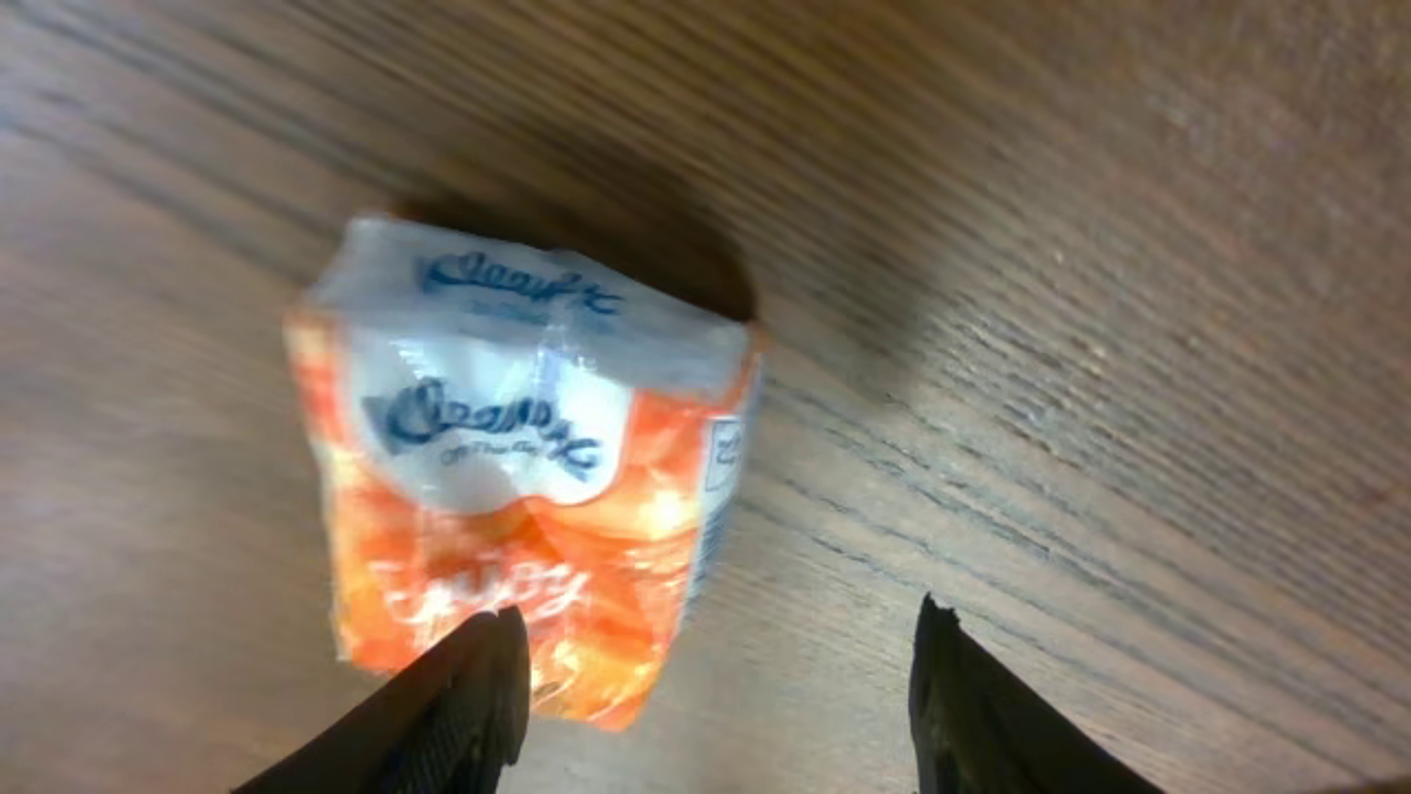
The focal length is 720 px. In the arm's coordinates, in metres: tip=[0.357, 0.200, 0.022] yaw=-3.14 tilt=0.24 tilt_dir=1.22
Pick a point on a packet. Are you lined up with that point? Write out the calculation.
Packet: pixel (525, 393)
Where the gripper would land: (702, 613)
Error right in the picture ~ -0.021 m
Error up in the picture ~ 0.035 m
Picture right, in the arm's axes = (cos(yaw), sin(yaw)) = (cos(-3.14), sin(-3.14)) = (-1.000, -0.002)
Picture up, in the arm's axes = (-sin(yaw), cos(yaw)) = (0.002, -1.000)
Move = error right * picture right + error up * picture up = -0.021 * (-1.000, -0.002) + 0.035 * (0.002, -1.000) = (0.021, -0.035) m
Target = tip + move = (0.357, 0.200) + (0.021, -0.035) = (0.378, 0.165) m
Distance to move = sqrt(0.021**2 + (-0.035)**2) = 0.041 m
Lined up (within 0.02 m)? 0.041 >= 0.02, so no
